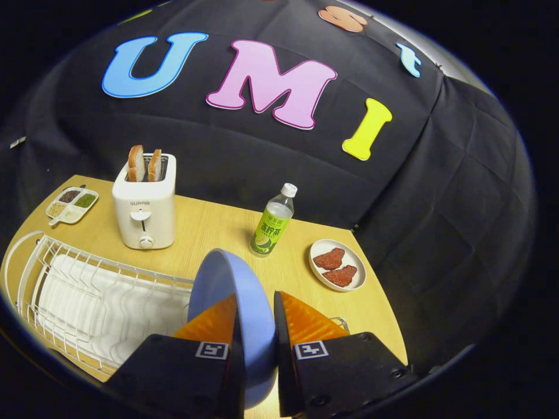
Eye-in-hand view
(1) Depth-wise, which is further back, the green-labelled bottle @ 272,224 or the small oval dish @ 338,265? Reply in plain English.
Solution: As for the green-labelled bottle @ 272,224 and the small oval dish @ 338,265, the farther away is the small oval dish.
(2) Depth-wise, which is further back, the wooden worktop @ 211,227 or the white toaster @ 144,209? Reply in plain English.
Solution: As for the wooden worktop @ 211,227 and the white toaster @ 144,209, the farther away is the wooden worktop.
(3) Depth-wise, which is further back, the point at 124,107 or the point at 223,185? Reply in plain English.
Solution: As for the point at 124,107 and the point at 223,185, the farther away is the point at 223,185.
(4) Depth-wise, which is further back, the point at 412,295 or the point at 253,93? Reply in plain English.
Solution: As for the point at 412,295 and the point at 253,93, the farther away is the point at 412,295.
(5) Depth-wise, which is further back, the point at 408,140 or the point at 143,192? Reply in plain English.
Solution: As for the point at 408,140 and the point at 143,192, the farther away is the point at 408,140.
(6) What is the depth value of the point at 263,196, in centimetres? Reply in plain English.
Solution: The camera depth at the point at 263,196 is 65.0 cm.
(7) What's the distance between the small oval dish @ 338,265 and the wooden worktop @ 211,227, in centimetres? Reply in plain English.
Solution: The vector from the small oval dish @ 338,265 to the wooden worktop @ 211,227 has a length of 35.8 cm.
